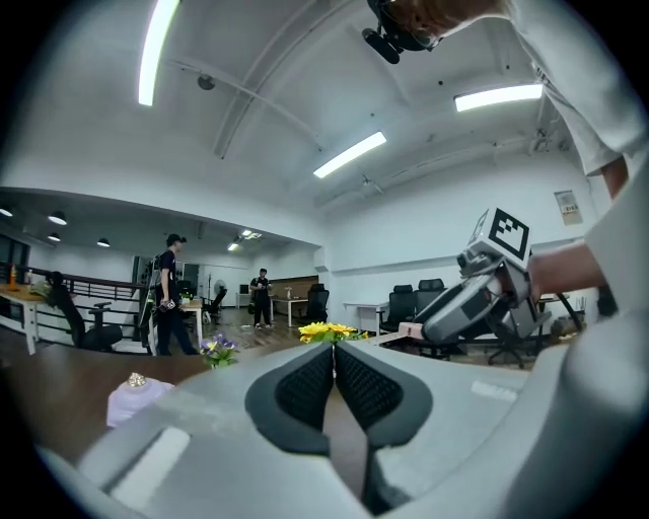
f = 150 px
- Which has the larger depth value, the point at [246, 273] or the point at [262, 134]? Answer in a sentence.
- I think the point at [246, 273].
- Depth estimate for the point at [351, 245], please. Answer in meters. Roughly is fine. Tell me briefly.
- Looks like 3.4 metres.
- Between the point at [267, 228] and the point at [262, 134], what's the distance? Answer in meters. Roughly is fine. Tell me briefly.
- Estimated: 1.7 metres.
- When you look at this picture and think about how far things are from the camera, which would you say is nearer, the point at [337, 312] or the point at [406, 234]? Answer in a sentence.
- The nearer one is the point at [406, 234].
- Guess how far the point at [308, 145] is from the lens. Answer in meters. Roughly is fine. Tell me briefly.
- Looks like 2.2 metres.
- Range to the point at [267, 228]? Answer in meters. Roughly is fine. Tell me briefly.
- Around 2.8 metres.
